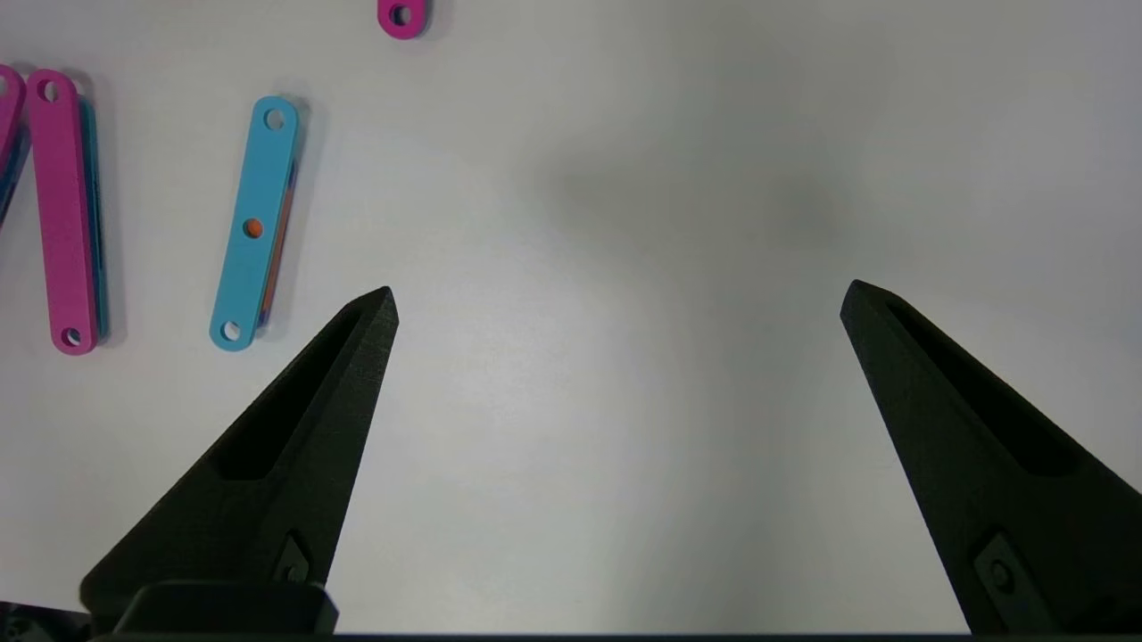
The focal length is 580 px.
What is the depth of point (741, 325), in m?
0.28
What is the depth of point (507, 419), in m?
0.29
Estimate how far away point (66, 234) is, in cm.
26.8
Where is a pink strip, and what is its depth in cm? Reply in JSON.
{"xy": [62, 213], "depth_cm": 26.6}
